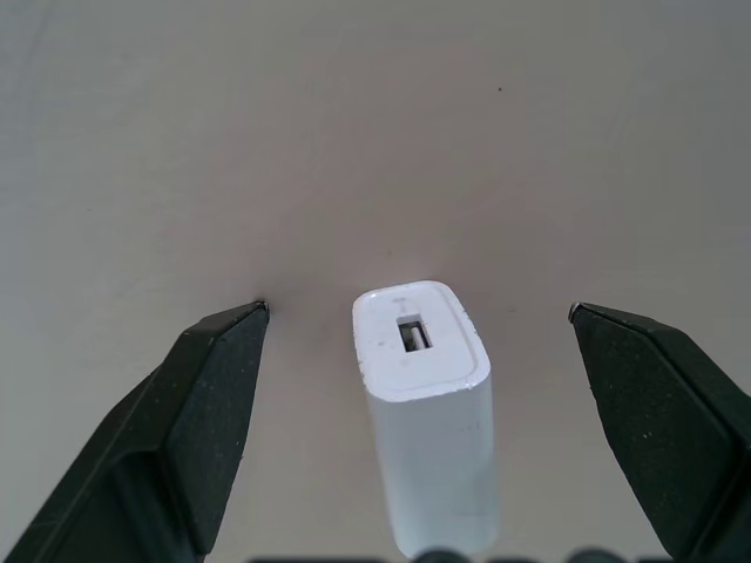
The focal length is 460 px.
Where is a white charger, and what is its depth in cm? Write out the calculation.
Location: (424, 360)
Edges: (374, 431), (492, 408)
Apparent size = √((492 − 374)² + (431 − 408)²) = 120 px
Physical size ≈ 2.2 cm
Depth = focal length × physical size ÷ apparent size = 460 × 2.2 ÷ 120 = 8.4 cm
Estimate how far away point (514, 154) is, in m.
0.100
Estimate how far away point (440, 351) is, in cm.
8.9
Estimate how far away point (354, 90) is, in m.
0.089
